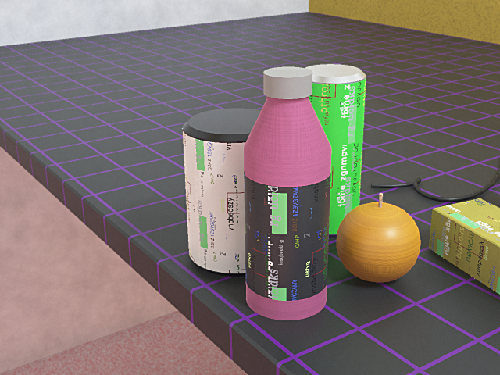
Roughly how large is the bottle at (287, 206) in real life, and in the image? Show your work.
True size ~ 16.4 cm
Edge pixels: (287, 67), (287, 319)
Apparent size = 319 - 67 = 252 px
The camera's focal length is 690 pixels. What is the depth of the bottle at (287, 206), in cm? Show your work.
Depth = focal length * true size / apparent size = 690 * 16.4 / 252 = 44.9 cm
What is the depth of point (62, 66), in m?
1.202
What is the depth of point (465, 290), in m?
0.485
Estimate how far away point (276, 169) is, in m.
0.414
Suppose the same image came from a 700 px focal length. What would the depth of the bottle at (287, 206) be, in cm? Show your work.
Depth = focal length * true size / apparent size = 700 * 16.4 / 252 = 45.6 cm
